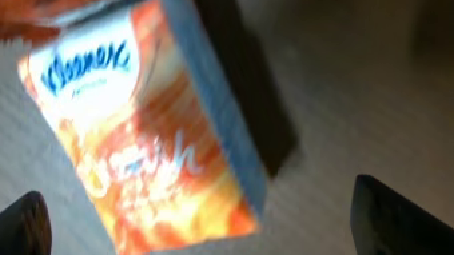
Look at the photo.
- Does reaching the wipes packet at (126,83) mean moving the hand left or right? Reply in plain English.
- Left!
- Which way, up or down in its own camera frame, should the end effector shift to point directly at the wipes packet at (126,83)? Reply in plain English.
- Go up.
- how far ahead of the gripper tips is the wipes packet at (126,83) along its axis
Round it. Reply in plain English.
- The wipes packet at (126,83): 3 cm.
